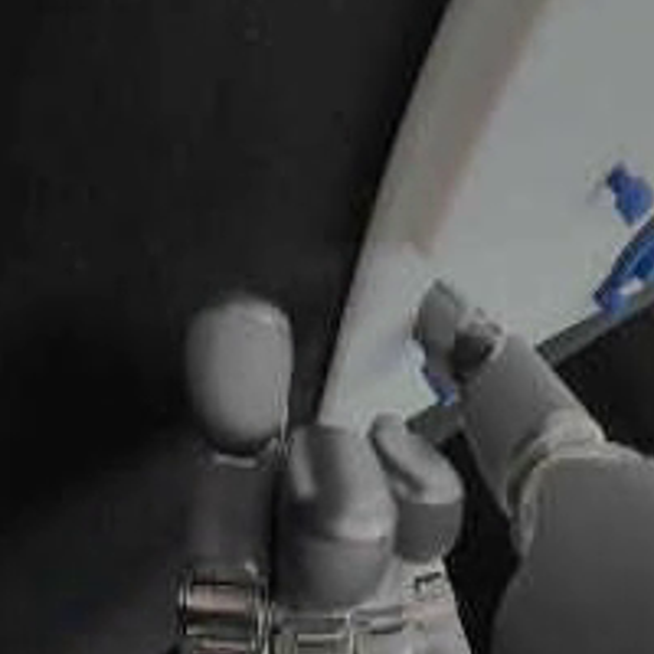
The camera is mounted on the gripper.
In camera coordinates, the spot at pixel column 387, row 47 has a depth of 0.083 metres.
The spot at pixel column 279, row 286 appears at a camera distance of 0.114 metres.
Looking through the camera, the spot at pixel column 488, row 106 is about 0.077 metres away.
